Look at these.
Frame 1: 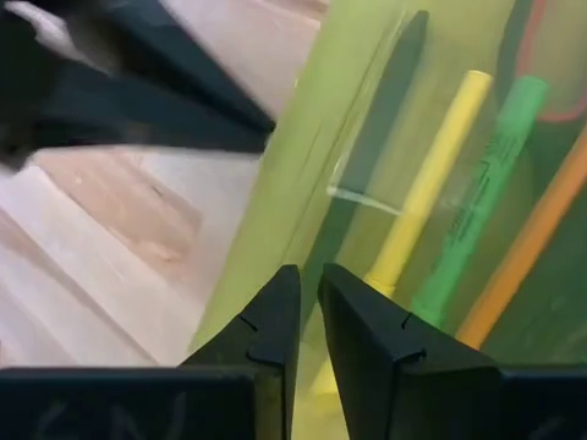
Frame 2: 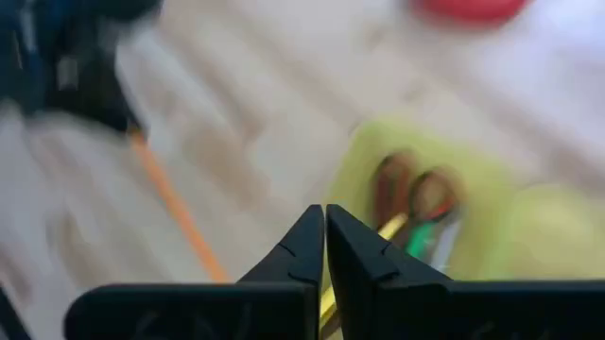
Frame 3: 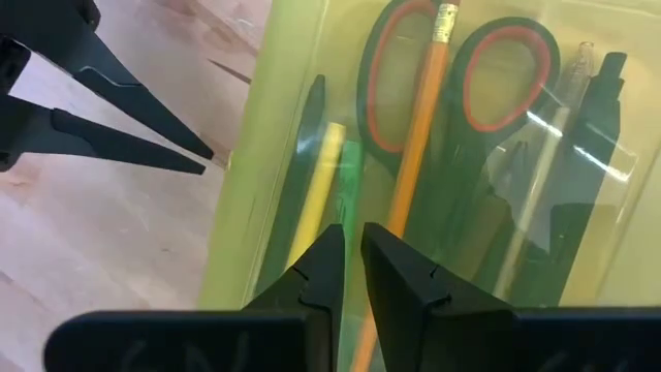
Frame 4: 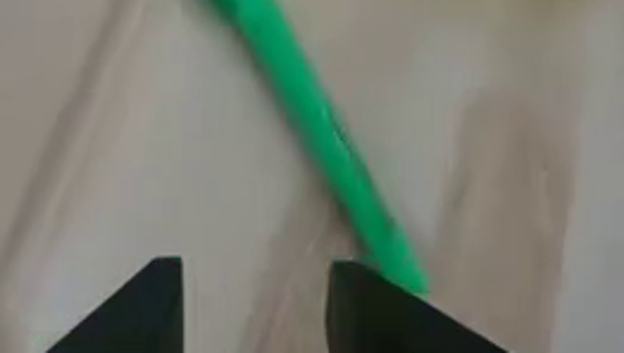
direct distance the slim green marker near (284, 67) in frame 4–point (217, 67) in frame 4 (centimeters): 1.7
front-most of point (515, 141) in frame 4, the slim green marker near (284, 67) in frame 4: slim green marker near (284, 67) in frame 4
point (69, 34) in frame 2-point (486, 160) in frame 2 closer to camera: point (69, 34) in frame 2
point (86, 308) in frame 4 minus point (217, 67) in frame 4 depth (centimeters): -3.1
